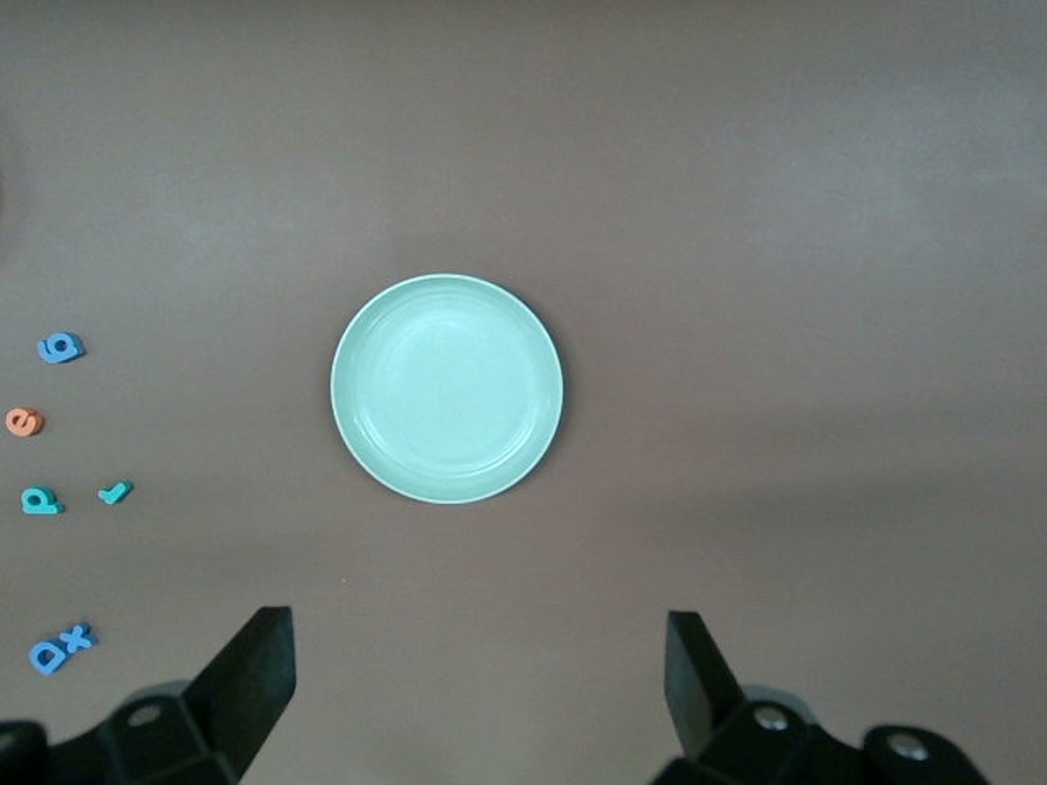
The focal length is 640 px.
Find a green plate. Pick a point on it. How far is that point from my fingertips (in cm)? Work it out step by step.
Where the fingertips would meet: at (485, 625), depth ≈ 16.4 cm
Green plate: at (445, 375), depth ≈ 55.8 cm
Forward = object depth - fingertip depth = 55.8 - 16.4 = 39.4 cm
Right of the fingertips ≈ -6.1 cm
Down from the fingertips ≈ -7.7 cm
Distance = √(forward² + right² + down²) = √(39.4² + (-6.1)² + (-7.7)²) = 40.6 cm
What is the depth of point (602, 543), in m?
0.587
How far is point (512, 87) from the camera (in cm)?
52.6
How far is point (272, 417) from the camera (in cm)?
57.2
